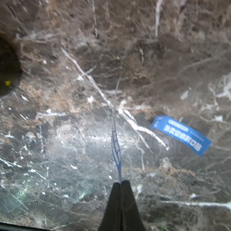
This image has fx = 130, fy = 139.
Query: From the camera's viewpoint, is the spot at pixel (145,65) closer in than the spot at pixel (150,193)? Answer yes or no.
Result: yes
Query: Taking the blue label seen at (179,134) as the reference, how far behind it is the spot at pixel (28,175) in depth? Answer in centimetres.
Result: about 6.1 cm
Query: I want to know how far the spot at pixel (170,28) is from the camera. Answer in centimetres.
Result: about 12.9 cm
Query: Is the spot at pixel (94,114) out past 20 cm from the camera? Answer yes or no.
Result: no
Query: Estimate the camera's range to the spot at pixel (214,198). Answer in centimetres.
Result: about 17.9 cm
